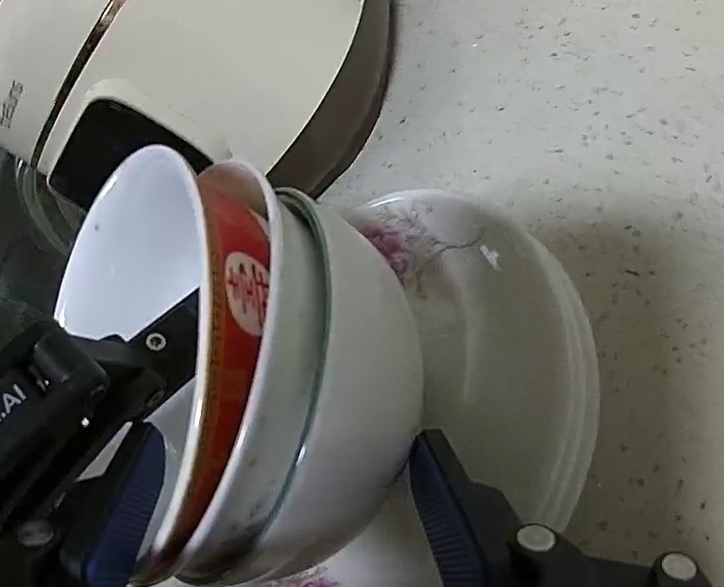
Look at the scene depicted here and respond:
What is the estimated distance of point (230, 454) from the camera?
0.278ft

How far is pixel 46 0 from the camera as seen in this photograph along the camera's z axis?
0.479ft

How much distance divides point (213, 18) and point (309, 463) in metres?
0.18

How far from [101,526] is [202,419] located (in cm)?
2.5

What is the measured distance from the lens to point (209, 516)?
0.08m

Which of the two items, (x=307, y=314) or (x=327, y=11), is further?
(x=327, y=11)

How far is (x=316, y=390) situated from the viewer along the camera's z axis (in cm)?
9.1

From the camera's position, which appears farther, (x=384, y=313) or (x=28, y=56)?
(x=28, y=56)

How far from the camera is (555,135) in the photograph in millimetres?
169

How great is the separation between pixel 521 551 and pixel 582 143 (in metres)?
0.14

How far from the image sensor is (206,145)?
19.9cm

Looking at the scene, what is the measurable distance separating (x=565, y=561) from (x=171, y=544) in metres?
0.07

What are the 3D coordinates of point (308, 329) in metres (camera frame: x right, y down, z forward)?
(-0.010, 0.007, 0.094)

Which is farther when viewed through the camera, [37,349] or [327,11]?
[327,11]

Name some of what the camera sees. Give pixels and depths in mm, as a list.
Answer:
- rice cooker [196, 33]: 179 mm
- plain white bowl [355, 369]: 96 mm

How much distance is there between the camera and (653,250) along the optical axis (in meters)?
0.13

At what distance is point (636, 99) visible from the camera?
0.481 feet

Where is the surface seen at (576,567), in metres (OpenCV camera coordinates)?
(0.036, 0.043, 0.068)
